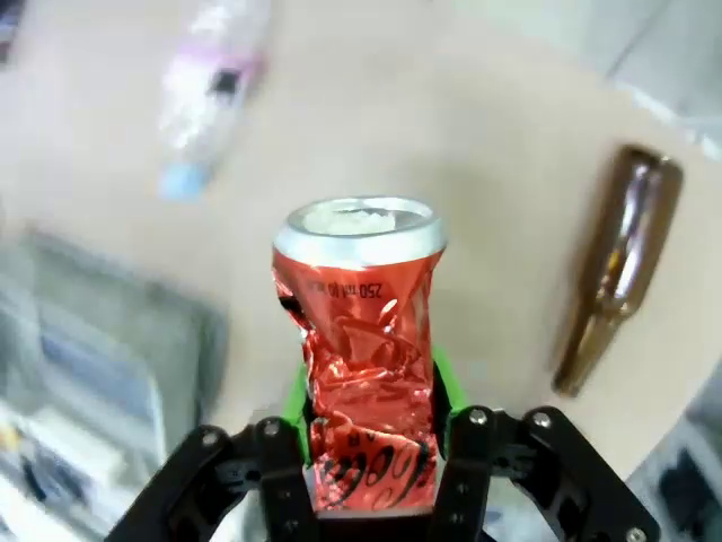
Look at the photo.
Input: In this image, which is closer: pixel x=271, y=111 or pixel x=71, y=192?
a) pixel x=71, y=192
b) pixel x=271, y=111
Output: b)
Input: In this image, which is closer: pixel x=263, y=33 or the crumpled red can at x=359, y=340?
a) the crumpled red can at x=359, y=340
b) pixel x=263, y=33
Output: a)
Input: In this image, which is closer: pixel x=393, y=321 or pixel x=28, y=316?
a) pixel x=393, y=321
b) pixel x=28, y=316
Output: a)
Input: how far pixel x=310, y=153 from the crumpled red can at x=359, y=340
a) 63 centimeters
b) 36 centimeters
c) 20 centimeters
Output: c)
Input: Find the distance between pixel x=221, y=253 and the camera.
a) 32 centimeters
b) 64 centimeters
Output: a)
